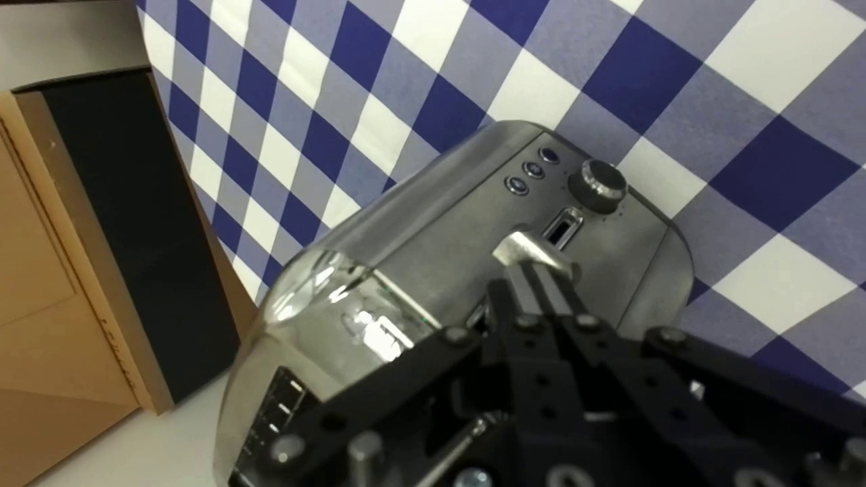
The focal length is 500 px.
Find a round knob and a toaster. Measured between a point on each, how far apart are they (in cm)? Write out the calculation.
Round knob: pixel (597, 184), depth ≈ 23.2 cm
Toaster: pixel (515, 200), depth ≈ 22.1 cm
Difference across the image ≈ 4.1 cm
Depth difference = 23.2 - 22.1 = 1.1 cm
Total distance = √(difference across the image² + depth difference²) = √(4.1² + 1.1²) = 4.2 cm
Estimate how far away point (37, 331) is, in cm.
77.0
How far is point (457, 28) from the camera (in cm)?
30.5
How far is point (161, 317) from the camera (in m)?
0.859
